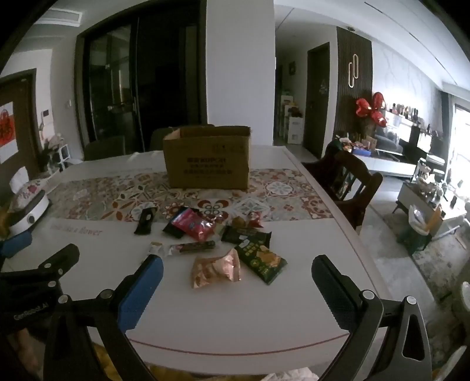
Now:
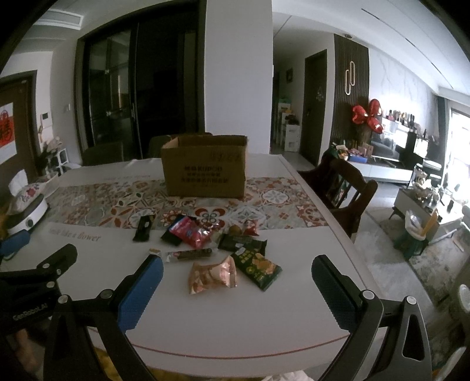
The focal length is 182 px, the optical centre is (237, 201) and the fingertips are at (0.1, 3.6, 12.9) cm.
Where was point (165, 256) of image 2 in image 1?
[168, 249]
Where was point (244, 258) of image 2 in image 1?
[248, 251]
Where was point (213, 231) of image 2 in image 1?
[216, 224]
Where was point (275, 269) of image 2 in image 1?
[280, 262]
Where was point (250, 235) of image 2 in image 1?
[254, 227]
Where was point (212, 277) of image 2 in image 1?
[216, 271]
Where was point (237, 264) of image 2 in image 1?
[241, 257]
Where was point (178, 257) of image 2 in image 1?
[180, 250]
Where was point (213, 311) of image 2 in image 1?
[216, 306]
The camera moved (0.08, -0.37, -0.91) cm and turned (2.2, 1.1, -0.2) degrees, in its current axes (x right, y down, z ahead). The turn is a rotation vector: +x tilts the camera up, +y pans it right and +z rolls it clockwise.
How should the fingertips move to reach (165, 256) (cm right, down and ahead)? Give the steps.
Same point in image 1: (168, 249)
Lens distortion: small
Without the rotation = (168, 249) rotated by (-2.2, -1.1, 0.2) degrees = (163, 257)
Shift in x = 163 - 165 = -2 px, too small to triangulate
Depth: about 31.1 cm
Right of the camera: about -13.5 cm
Down from the camera: about 10.2 cm
Offset = (right, down, depth) - fingertips = (-13.5, 10.2, 31.1) - (0.1, 3.6, 12.9) = (-13.6, 6.6, 18.2) cm
Would closing now pinch that exact spot? no
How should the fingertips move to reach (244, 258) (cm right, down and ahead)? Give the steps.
Same point in image 1: (248, 251)
Lens distortion: small
Without the rotation = (248, 251) rotated by (-2.2, -1.1, 0.2) degrees = (244, 259)
Shift in y = 259 - 258 = 1 px, too small to triangulate
Depth: about 30.0 cm
Right of the camera: about 1.1 cm
Down from the camera: about 9.8 cm
Offset = (right, down, depth) - fingertips = (1.1, 9.8, 30.0) - (0.1, 3.6, 12.9) = (1.0, 6.2, 17.1) cm
Would closing now pinch that exact spot? no
